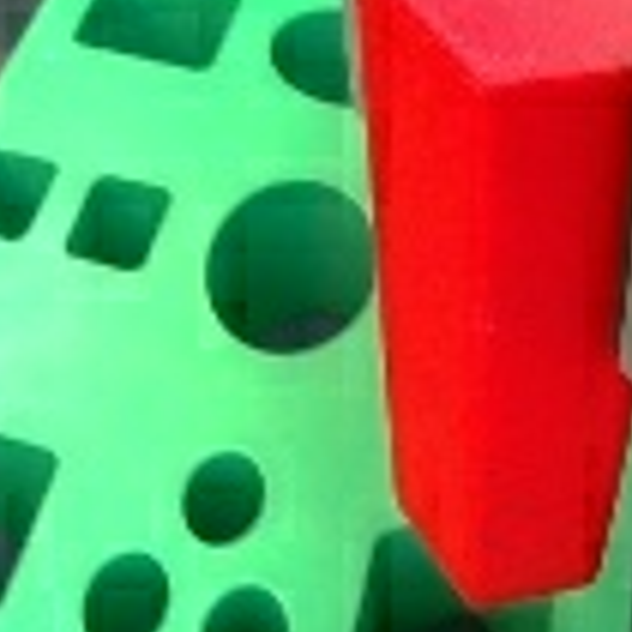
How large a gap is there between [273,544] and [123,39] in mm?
198

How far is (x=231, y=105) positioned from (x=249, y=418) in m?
0.099

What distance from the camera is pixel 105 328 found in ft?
0.936

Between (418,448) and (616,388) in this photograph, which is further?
(418,448)

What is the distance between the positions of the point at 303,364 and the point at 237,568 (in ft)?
0.167

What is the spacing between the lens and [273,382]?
26.9 cm

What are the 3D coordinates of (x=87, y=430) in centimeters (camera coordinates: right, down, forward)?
(-6.1, 2.4, 26.8)

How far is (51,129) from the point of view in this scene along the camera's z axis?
33.1cm

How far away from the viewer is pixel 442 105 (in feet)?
0.398

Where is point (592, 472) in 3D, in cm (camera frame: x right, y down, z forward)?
(4.8, 2.1, 15.9)

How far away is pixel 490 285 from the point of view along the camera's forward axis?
0.429 ft

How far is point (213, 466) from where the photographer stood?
0.858 feet

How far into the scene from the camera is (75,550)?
24.9cm

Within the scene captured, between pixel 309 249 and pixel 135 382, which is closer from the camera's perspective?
pixel 135 382

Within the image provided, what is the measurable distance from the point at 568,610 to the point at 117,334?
5.57 inches

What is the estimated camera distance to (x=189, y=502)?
0.847 feet

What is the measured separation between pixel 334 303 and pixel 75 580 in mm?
129

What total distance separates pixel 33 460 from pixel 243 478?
0.058 meters

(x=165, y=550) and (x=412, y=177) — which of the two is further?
(x=165, y=550)

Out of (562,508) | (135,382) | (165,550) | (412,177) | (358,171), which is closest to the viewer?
(412,177)

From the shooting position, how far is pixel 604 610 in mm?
225

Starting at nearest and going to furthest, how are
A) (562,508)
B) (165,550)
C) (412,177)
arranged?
(412,177)
(562,508)
(165,550)

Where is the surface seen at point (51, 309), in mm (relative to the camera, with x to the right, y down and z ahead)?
(-76, -1, 291)
